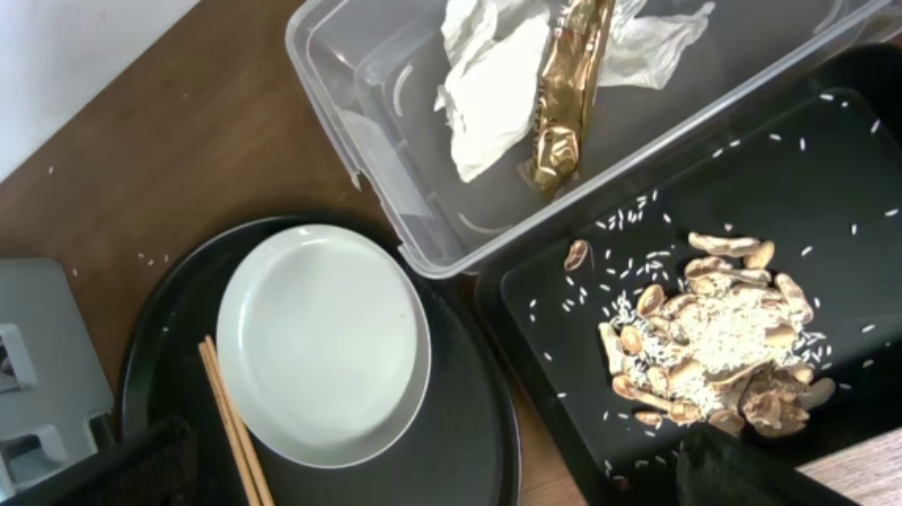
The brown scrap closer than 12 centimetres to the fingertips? no
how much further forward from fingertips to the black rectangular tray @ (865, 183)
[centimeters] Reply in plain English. The axial distance from the jaws to the black rectangular tray is 22.4 centimetres.
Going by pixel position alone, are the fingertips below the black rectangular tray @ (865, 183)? Yes.
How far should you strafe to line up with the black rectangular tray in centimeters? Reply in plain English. Seen from the wrist camera, the black rectangular tray is offset from the fingertips by 25.6 centimetres right.
